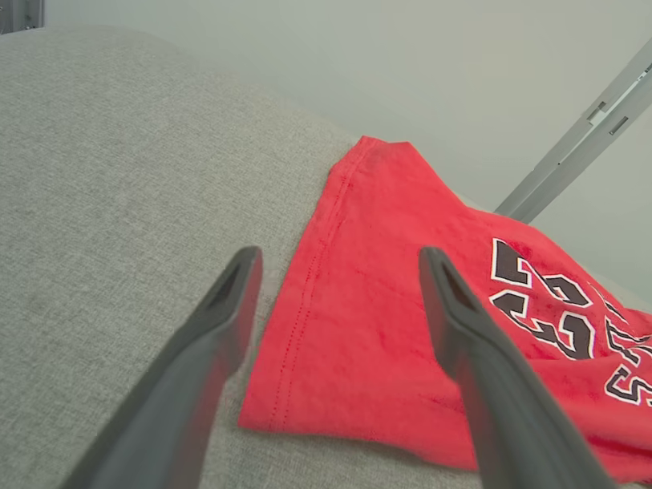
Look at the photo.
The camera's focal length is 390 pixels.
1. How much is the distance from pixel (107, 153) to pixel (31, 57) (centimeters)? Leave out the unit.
13
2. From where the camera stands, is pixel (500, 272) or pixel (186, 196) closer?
pixel (186, 196)
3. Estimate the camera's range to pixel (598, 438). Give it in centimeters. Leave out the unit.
22
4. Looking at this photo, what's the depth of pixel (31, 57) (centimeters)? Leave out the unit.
28
